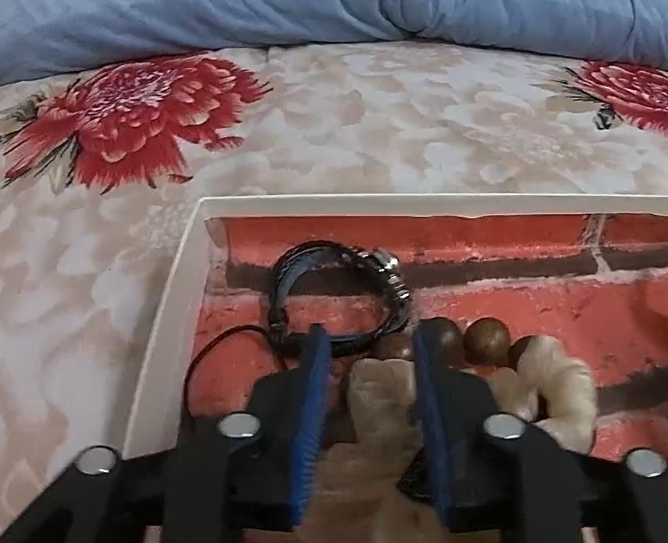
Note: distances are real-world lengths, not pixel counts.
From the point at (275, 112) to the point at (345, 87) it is 7 cm.
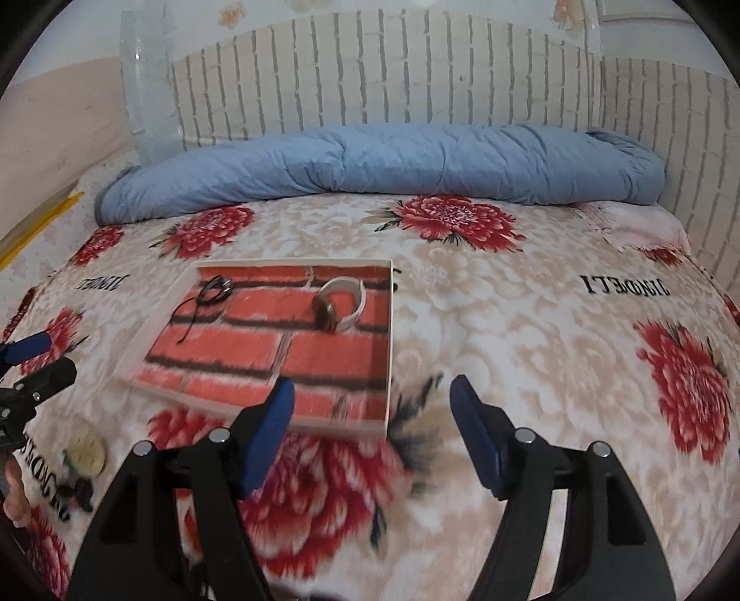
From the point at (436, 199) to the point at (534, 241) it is 26 cm.
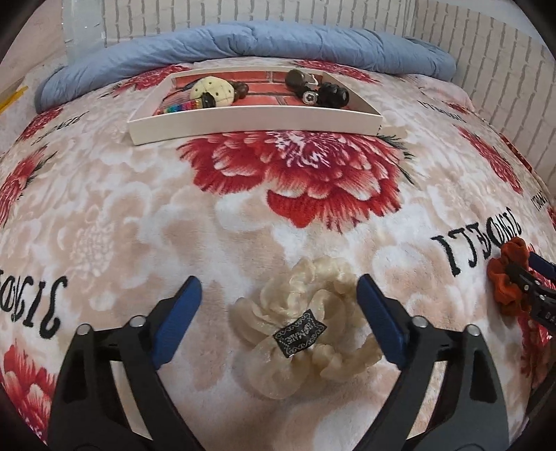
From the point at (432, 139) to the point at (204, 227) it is 40 cm.
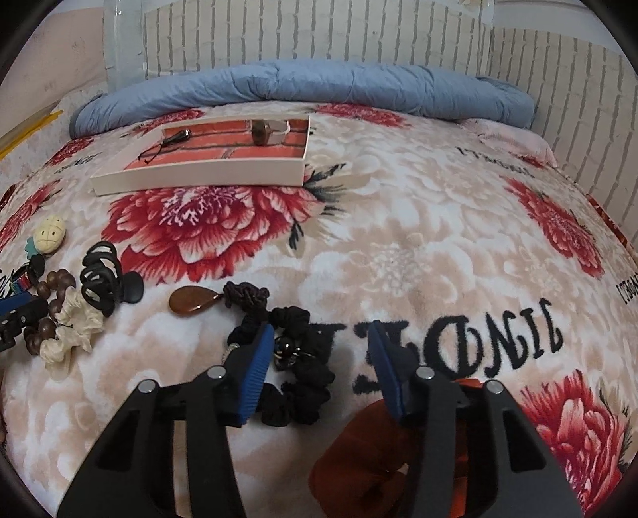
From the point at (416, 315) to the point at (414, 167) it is 26 cm.
